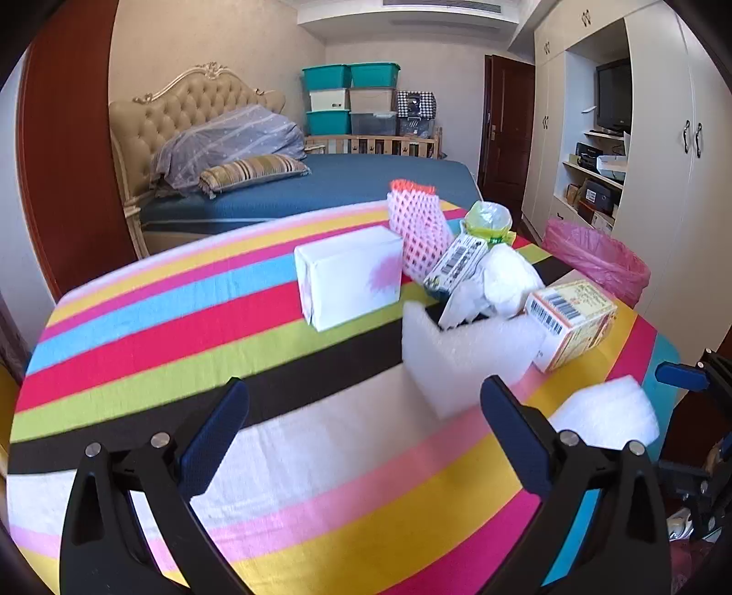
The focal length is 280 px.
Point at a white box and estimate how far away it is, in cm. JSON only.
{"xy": [350, 277], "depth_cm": 22.8}
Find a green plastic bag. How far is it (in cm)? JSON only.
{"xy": [487, 220], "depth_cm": 33.1}
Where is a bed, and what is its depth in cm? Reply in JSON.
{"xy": [320, 183], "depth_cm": 121.9}
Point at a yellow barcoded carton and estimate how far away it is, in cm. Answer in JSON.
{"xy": [572, 323], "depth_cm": 17.5}
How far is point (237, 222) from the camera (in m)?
1.142
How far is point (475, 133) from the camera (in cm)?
322.9
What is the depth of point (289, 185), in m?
1.232
